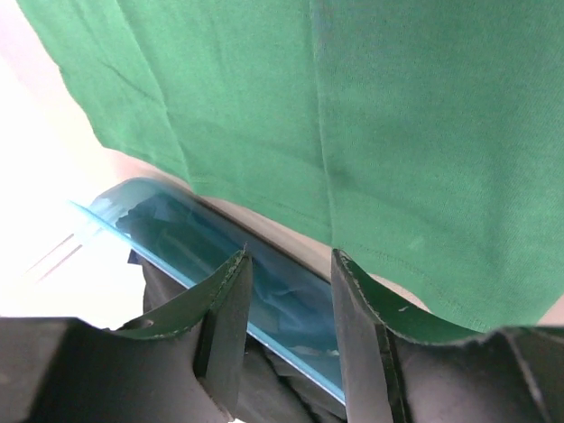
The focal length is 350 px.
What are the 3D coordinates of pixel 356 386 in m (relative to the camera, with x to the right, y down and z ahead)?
(0.019, 0.044, 0.088)

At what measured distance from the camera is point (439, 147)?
0.136m

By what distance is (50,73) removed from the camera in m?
0.332

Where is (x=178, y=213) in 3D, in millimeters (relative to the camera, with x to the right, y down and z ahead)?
(-90, 2, 308)

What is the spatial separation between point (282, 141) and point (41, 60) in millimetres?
278

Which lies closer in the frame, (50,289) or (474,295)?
(474,295)

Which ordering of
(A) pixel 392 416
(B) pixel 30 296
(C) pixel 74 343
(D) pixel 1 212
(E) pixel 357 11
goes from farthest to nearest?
(B) pixel 30 296, (D) pixel 1 212, (E) pixel 357 11, (A) pixel 392 416, (C) pixel 74 343

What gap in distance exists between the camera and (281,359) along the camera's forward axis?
0.267 metres

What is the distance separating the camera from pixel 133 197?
0.323 m

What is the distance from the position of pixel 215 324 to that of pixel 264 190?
6.46 inches

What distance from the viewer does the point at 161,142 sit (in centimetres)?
28.4

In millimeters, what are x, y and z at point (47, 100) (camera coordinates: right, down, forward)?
(-264, -125, 397)

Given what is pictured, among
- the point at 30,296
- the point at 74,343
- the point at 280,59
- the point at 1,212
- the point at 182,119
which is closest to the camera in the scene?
the point at 74,343

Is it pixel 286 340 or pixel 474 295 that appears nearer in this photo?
pixel 474 295

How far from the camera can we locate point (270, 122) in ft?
0.620

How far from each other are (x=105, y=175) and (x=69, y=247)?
0.168 metres

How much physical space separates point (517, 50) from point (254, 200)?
0.613 feet

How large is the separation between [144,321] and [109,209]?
0.853 feet

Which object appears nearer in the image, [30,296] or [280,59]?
[280,59]

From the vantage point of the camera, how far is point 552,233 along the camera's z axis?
12.7 centimetres

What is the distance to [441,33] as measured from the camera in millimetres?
109

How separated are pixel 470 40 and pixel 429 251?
104 mm

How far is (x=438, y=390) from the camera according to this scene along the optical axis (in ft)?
0.154
